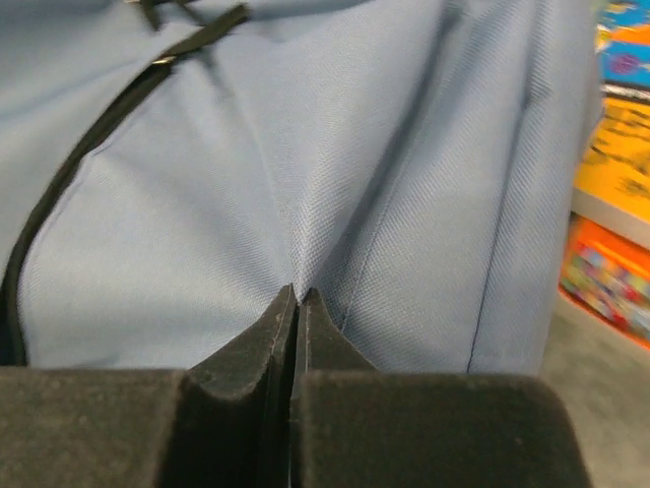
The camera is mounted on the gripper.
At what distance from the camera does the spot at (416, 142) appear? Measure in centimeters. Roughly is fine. 16 centimeters
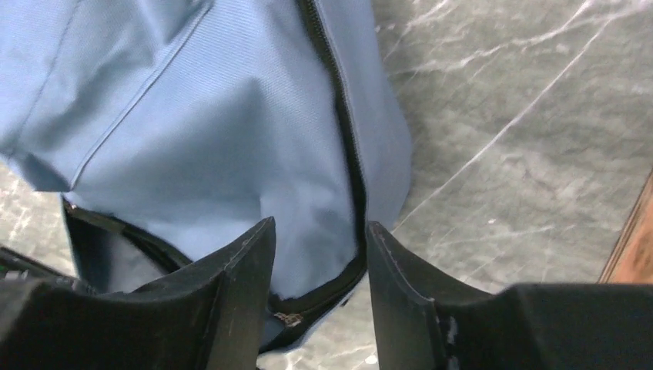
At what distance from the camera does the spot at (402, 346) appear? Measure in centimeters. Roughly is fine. 7 centimeters
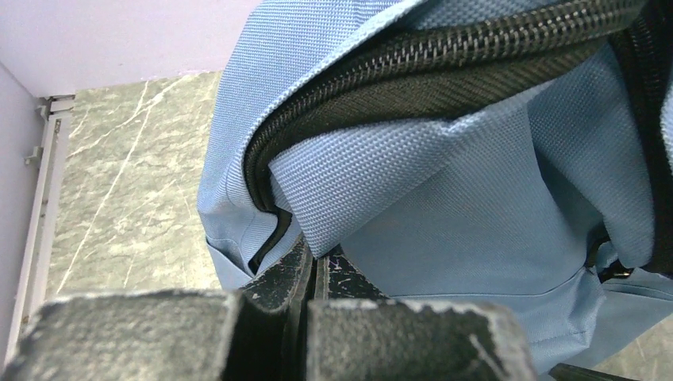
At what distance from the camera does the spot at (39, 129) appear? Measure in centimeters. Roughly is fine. 56 centimeters
